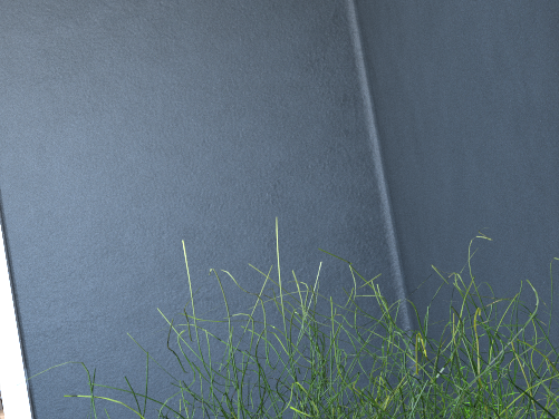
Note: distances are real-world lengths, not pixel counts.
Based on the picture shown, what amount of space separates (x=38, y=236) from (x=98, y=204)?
0.24 metres

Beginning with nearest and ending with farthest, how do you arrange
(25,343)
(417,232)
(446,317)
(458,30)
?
(458,30), (446,317), (417,232), (25,343)

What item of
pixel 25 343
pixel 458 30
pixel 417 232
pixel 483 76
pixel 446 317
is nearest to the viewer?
pixel 483 76

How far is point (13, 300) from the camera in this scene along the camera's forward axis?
11.3ft

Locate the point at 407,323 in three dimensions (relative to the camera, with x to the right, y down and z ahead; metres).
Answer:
(0.45, 0.40, 3.46)

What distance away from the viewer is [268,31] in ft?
11.6

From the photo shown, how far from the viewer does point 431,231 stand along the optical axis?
2.75m

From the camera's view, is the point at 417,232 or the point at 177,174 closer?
the point at 417,232

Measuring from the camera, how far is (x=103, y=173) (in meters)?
3.49

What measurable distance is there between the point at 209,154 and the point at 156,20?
513mm

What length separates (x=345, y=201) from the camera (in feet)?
11.4

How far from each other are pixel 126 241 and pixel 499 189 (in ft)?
6.03

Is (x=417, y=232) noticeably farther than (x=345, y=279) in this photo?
No

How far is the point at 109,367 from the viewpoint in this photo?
11.3 ft

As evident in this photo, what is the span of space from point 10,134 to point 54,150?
6.6 inches

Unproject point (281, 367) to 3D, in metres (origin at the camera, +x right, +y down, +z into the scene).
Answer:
(0.01, 0.55, 3.44)

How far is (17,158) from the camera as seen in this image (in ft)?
11.4

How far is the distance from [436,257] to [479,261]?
538 millimetres

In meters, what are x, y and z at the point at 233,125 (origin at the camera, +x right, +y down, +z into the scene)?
(-0.16, -0.30, 3.50)

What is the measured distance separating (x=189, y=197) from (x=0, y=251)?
690 millimetres

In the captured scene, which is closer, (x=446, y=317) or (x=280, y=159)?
(x=446, y=317)

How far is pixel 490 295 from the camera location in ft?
7.00

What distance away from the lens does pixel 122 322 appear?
3447 mm
